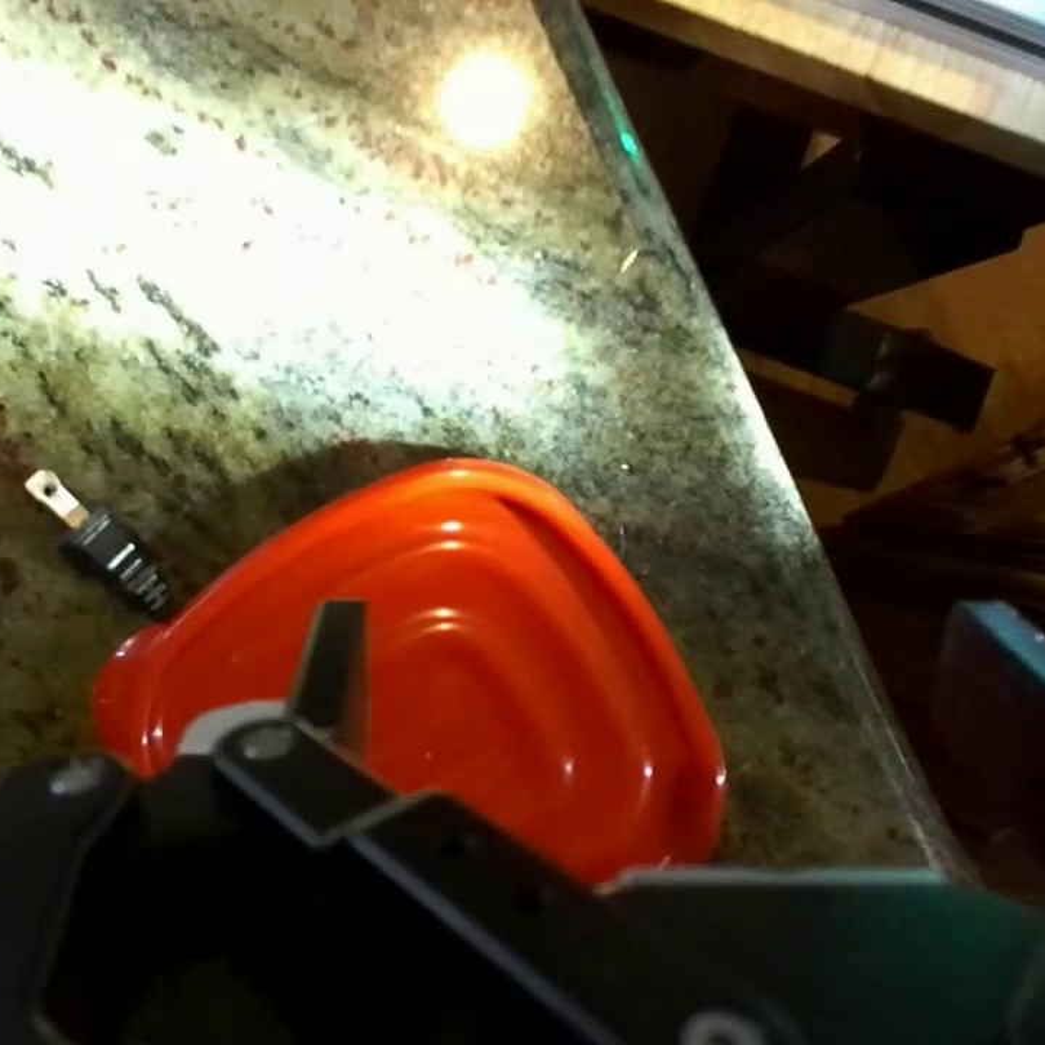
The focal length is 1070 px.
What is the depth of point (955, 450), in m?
1.197
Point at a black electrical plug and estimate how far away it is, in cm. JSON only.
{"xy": [102, 546], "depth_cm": 29.4}
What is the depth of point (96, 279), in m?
0.312
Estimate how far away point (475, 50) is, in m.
0.312
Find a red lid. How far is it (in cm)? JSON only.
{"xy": [534, 701], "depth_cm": 31.4}
